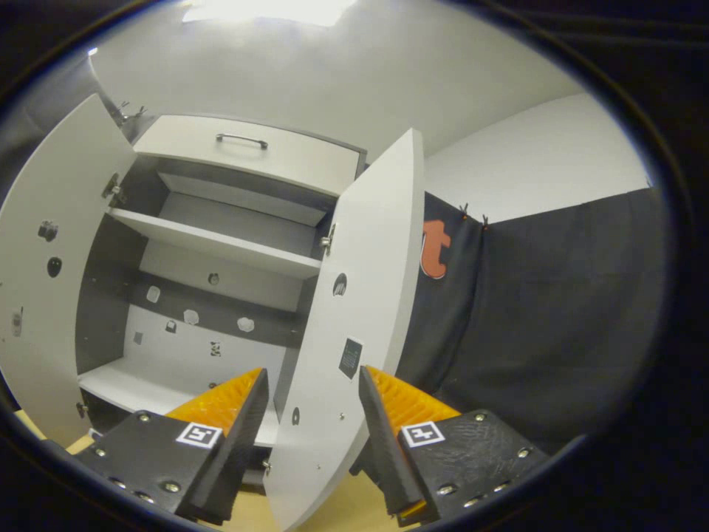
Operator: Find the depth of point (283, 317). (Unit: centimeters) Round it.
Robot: 66
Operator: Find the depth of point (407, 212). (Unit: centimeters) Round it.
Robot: 21
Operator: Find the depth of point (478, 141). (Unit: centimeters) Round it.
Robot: 190
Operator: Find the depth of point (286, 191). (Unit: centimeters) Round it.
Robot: 46
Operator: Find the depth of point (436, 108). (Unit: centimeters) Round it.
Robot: 175
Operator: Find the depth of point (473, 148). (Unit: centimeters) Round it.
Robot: 192
